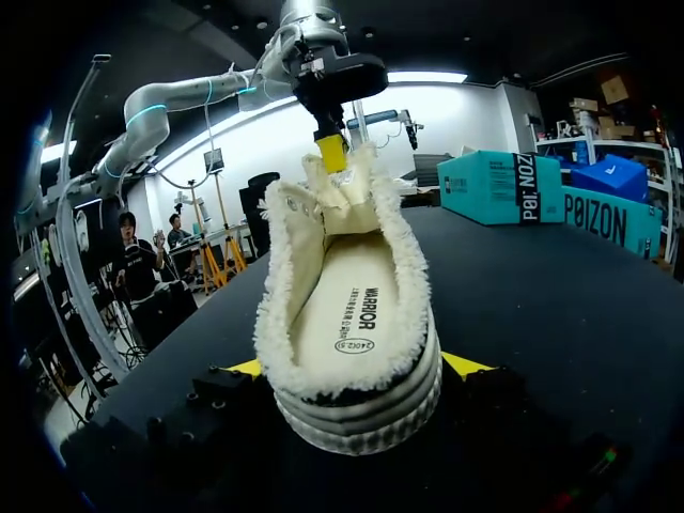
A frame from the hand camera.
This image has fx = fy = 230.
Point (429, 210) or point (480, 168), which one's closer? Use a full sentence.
Between point (429, 210) and point (480, 168), the nearer to the camera turns out to be point (480, 168).

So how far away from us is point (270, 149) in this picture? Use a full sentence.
In this image, the depth of point (270, 149) is roughly 315.2cm.

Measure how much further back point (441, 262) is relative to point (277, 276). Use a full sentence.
Point (441, 262) is more remote from the camera than point (277, 276) by 14.6cm.

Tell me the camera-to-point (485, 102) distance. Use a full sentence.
Point (485, 102) is at a depth of 250.7cm.

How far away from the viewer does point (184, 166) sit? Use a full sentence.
Along the camera's viewing axis, point (184, 166) is 326.7cm out.

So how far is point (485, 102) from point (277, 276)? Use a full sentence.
In the real scene, point (485, 102) and point (277, 276) are separated by 438.4cm, point to point.

